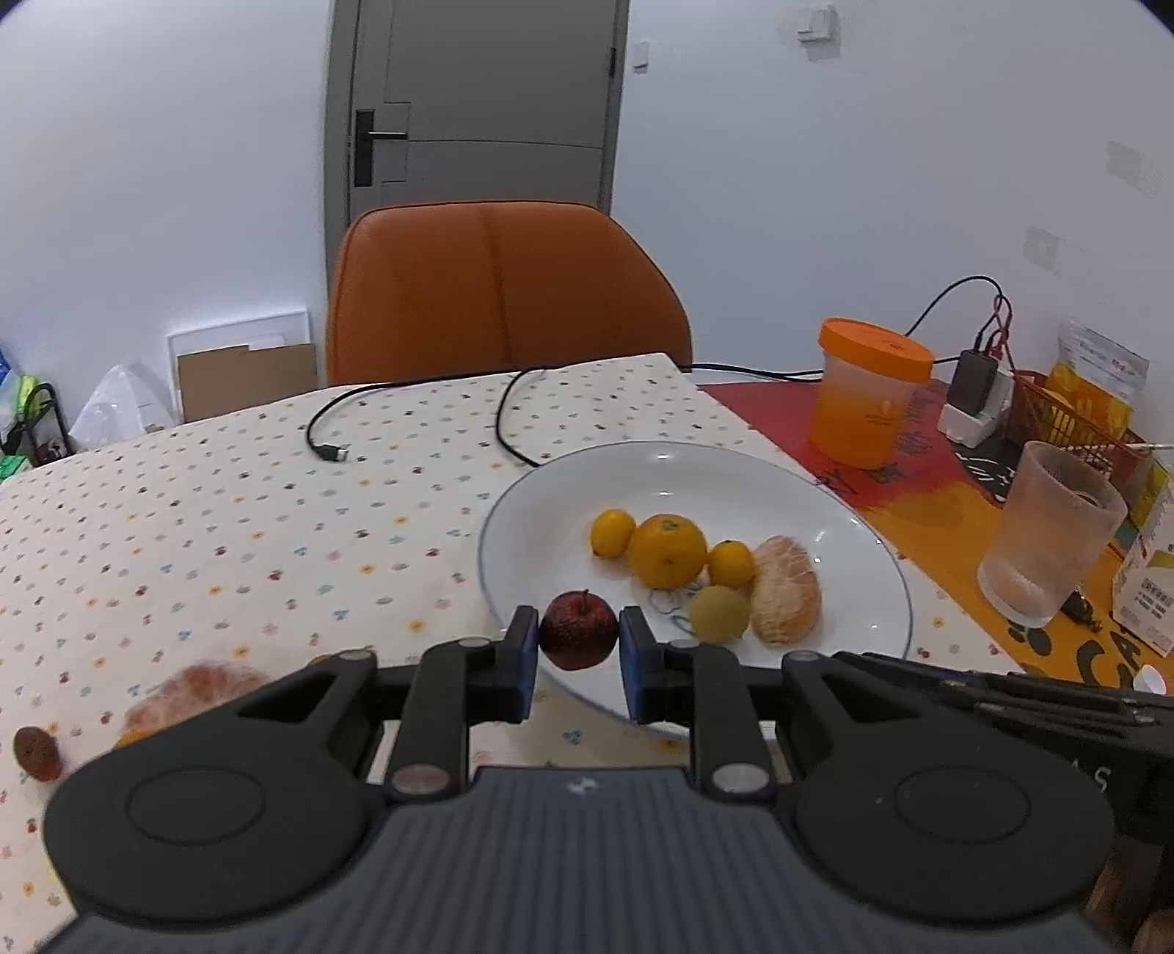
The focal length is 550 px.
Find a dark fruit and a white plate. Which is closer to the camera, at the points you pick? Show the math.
Dark fruit: pixel (580, 630), depth ≈ 13.3 cm
White plate: pixel (532, 555), depth ≈ 25.6 cm
Depths: 13.3 < 25.6
Closer: dark fruit
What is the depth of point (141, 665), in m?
0.187
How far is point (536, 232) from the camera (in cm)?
61.8
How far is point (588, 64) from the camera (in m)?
1.279
